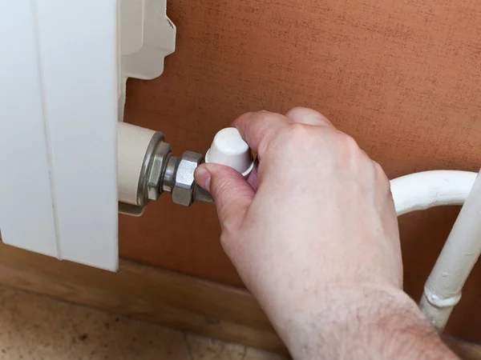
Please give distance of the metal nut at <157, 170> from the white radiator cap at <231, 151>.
72 mm.
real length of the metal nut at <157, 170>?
44 mm.
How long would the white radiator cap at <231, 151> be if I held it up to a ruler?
35 mm.
